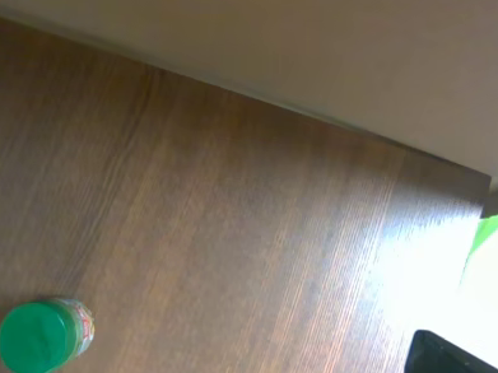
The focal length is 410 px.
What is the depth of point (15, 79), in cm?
50.7
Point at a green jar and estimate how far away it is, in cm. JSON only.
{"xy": [49, 327], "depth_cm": 37.3}
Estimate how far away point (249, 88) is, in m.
0.467
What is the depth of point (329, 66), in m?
0.371
